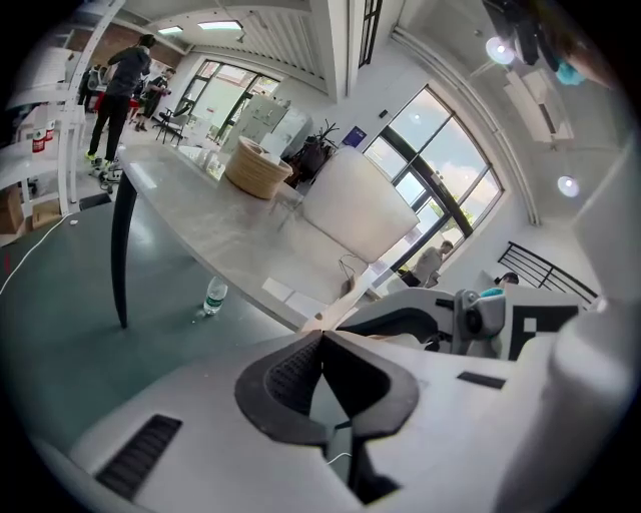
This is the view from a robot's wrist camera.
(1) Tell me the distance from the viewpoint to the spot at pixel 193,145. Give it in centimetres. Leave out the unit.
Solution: 263.9
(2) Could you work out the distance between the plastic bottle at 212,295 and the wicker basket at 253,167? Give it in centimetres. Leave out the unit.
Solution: 62.7
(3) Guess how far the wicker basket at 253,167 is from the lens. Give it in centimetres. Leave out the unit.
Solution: 27.4
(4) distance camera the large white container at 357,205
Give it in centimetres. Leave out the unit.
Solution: 42.3
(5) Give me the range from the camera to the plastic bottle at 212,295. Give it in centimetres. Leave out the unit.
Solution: 62.2
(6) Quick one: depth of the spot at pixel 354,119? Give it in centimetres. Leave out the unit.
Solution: 243.7
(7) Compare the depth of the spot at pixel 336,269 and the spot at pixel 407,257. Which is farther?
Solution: spot at pixel 407,257
